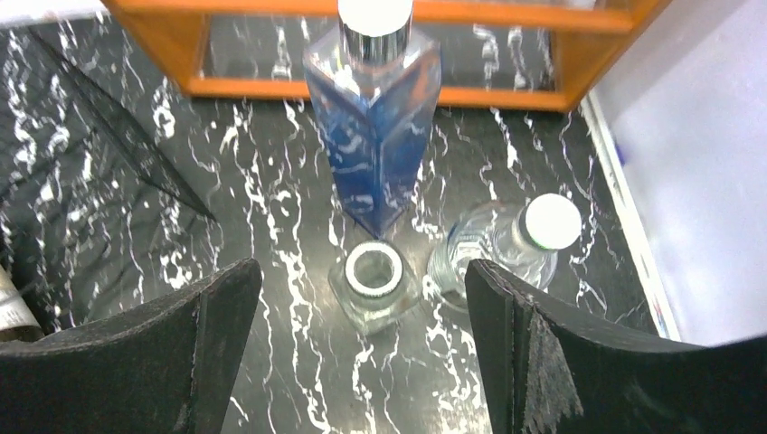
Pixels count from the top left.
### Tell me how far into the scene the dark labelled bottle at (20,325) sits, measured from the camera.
Around 37.3 cm.

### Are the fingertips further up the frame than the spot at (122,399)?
Yes.

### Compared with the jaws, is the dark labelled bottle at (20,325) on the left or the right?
Left.

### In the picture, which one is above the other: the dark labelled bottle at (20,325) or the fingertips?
The fingertips.

